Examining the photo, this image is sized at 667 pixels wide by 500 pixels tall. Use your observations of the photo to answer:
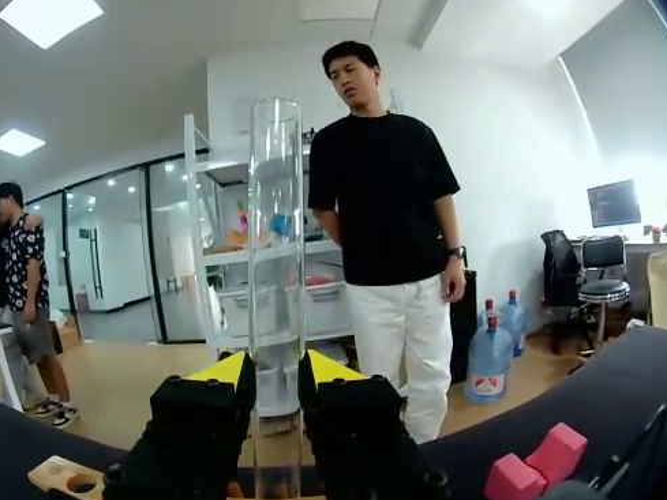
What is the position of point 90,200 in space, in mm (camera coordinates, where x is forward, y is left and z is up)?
(3024, 3448, 731)

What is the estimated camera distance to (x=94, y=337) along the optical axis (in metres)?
2.995

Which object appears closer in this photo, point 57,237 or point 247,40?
point 247,40

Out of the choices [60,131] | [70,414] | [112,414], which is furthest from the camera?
[60,131]

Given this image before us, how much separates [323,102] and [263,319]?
2.024 m

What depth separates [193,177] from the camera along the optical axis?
1265mm

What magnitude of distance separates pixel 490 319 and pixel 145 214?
3.608 m

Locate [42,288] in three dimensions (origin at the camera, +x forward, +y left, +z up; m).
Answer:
(1.066, 1.737, -0.244)

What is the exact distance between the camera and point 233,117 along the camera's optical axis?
1772mm

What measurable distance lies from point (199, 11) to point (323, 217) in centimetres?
166.7

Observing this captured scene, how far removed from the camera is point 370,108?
2.891 ft

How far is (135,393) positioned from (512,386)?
104.59 inches

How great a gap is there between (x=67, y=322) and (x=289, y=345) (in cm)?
431.8

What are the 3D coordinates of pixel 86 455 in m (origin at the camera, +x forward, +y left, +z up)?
(0.167, 0.262, -0.240)

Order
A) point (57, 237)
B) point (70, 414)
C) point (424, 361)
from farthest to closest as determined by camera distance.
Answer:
point (57, 237) > point (70, 414) > point (424, 361)

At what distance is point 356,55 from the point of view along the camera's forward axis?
82.3 cm

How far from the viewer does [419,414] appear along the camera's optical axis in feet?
3.139

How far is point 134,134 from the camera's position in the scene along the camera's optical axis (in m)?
2.613

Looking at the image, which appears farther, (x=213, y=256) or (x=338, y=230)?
(x=213, y=256)

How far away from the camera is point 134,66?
1.562 metres

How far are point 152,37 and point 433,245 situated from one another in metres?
2.225

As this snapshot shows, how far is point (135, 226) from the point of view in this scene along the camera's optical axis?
10.118 feet

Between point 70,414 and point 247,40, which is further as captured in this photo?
point 247,40
